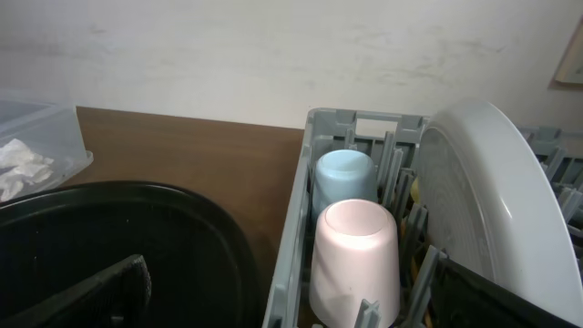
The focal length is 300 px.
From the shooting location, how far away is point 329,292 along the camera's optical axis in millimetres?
214

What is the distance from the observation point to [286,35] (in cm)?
55.1

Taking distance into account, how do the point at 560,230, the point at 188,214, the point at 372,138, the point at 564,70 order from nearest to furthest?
the point at 560,230 → the point at 188,214 → the point at 372,138 → the point at 564,70

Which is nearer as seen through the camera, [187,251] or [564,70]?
[187,251]

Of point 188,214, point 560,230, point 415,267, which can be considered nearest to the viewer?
point 560,230

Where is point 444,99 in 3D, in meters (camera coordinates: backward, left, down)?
(-0.557, -0.294, -0.120)

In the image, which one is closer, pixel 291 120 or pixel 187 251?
pixel 187 251

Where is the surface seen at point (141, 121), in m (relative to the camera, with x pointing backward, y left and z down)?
(-0.635, 0.318, -0.090)

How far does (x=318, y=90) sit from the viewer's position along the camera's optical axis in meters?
0.59

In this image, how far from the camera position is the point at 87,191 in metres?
0.38

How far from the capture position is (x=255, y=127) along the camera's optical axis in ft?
2.07

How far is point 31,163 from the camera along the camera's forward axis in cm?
39.6

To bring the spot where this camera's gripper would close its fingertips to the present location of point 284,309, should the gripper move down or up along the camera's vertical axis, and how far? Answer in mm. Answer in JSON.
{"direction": "down", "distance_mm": 49}

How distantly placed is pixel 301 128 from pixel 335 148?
0.592 ft

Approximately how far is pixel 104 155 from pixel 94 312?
513mm

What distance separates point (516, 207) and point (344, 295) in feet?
0.42

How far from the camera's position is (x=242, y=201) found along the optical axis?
1.340ft

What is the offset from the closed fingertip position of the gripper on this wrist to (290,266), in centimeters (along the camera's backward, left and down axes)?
(-9.2, -0.1, 3.0)

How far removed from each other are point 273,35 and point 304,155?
33.8 cm

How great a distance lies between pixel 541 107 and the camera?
1.749 ft

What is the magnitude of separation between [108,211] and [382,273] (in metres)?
0.34

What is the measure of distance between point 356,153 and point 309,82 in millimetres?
320

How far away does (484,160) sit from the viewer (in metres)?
0.13

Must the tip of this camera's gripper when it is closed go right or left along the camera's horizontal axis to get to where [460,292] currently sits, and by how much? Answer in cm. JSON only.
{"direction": "right", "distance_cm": 4.7}

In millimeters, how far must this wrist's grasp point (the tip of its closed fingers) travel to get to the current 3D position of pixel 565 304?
100

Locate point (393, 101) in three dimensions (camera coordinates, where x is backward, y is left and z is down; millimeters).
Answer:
(-575, -204, -120)

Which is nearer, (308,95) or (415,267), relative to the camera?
(415,267)
